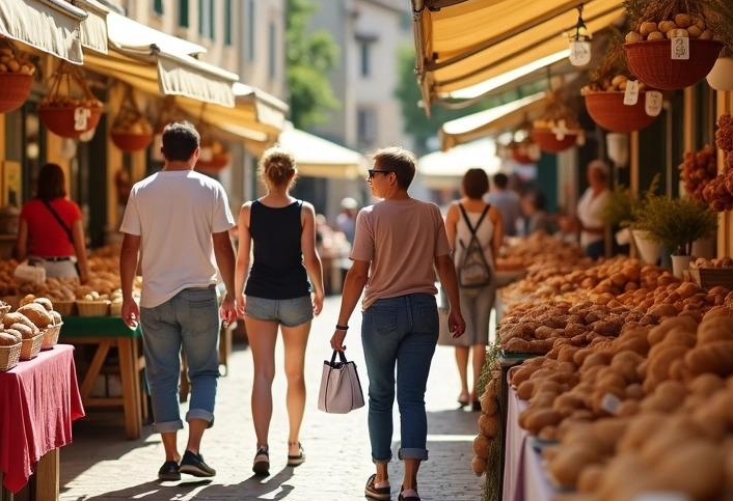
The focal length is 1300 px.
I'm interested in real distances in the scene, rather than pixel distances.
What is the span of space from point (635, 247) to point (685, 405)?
9.46 m

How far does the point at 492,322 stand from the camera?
60.4 feet

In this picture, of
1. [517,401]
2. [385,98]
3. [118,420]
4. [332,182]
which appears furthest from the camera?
[385,98]

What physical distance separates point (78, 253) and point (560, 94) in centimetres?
673

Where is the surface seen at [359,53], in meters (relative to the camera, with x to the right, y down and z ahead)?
(-0.35, -10.23, 67.43)

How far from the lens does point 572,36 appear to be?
12.6 m

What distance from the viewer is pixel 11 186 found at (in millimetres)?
13111

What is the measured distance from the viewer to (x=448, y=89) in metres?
13.4

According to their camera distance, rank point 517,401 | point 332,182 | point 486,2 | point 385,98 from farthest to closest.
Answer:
1. point 385,98
2. point 332,182
3. point 486,2
4. point 517,401

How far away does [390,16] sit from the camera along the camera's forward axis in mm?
67941

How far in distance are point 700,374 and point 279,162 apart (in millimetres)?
4551

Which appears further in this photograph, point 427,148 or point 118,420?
point 427,148

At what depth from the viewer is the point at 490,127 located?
18598 millimetres

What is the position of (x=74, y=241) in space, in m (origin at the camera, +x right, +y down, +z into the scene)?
(-2.36, -0.08, 10.55)

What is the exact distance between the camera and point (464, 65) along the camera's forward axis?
12372 millimetres

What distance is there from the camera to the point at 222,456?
29.3 ft

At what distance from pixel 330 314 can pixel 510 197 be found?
5291 mm

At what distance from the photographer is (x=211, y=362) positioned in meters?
8.20

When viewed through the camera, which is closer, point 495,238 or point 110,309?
point 110,309

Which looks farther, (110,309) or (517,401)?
(110,309)

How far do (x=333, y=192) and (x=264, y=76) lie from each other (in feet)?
62.4

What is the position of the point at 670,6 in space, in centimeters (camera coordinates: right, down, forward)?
(159, -128, 678)

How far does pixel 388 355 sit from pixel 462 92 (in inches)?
308
